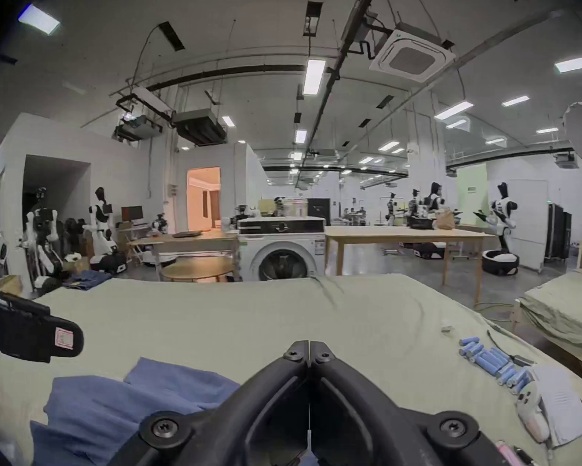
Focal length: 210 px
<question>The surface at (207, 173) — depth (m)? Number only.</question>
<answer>6.37</answer>
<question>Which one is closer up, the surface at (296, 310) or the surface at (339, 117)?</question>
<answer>surface at (296, 310)</answer>
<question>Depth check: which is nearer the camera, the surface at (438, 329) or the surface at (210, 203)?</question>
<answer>surface at (438, 329)</answer>
